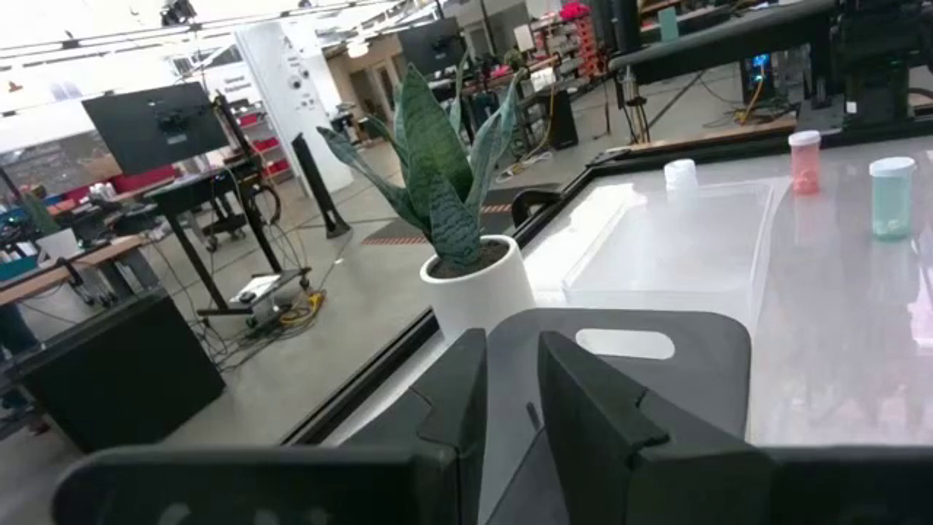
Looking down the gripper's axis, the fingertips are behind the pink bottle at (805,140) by 32.4cm.
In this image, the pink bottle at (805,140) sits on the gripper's right.
